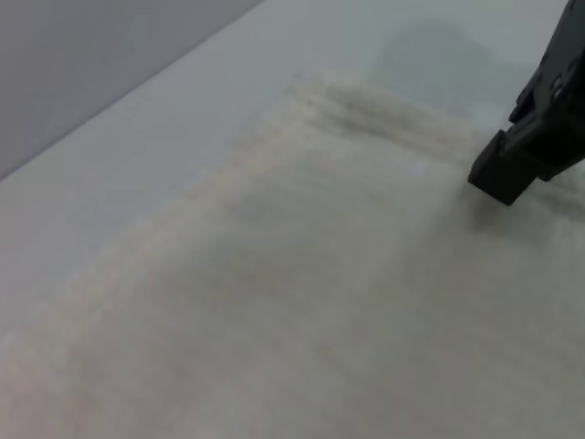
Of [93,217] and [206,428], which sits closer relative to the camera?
[206,428]

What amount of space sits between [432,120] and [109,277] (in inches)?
6.33

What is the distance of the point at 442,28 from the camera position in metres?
0.413

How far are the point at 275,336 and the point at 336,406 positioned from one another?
0.126 feet

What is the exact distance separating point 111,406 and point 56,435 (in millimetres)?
20

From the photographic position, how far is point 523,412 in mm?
248

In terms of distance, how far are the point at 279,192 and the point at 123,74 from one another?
4.90 inches

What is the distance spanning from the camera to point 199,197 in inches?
13.78

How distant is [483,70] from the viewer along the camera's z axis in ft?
1.249

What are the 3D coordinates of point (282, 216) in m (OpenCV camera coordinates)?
(-0.004, -0.001, 0.331)

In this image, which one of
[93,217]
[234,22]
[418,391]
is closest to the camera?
[418,391]

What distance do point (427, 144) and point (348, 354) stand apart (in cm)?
11.6

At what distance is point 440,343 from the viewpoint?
0.272 m

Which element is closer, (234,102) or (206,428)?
(206,428)

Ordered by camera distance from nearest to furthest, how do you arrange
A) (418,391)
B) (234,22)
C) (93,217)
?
(418,391) → (93,217) → (234,22)

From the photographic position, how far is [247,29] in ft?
1.465

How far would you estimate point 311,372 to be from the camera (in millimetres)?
272

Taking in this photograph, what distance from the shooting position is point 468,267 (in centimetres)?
29.4

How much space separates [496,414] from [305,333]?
0.073 metres

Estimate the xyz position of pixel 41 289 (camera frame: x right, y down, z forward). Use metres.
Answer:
(-0.104, 0.029, 0.325)

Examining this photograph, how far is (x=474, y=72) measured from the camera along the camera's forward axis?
0.381 metres

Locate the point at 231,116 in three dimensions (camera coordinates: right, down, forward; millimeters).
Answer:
(-30, -51, 389)

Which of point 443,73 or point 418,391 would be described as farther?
point 443,73
